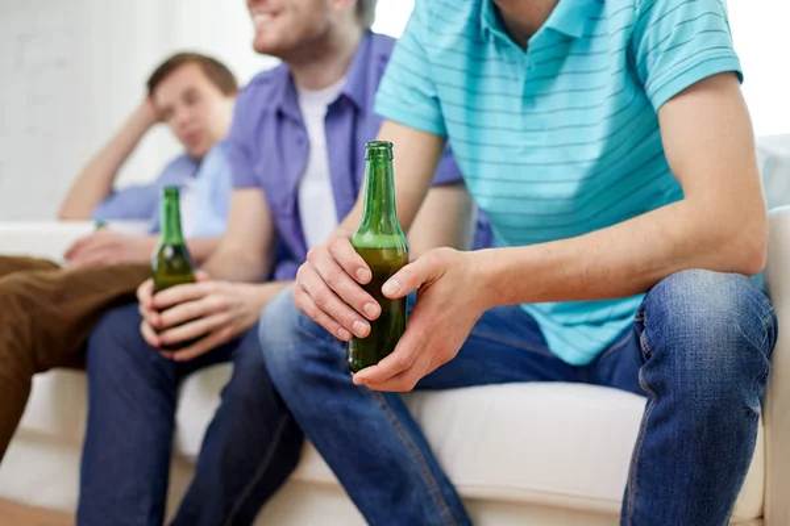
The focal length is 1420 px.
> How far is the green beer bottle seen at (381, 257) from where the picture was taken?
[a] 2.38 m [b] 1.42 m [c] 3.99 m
b
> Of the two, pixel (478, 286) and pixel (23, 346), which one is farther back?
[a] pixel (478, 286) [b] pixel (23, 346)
b
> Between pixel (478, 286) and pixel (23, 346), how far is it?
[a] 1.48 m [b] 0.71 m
b
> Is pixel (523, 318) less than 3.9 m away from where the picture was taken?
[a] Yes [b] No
a
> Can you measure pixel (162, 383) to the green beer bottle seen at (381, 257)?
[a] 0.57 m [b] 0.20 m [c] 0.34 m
a
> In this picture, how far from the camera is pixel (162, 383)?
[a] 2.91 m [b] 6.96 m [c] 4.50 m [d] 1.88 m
d
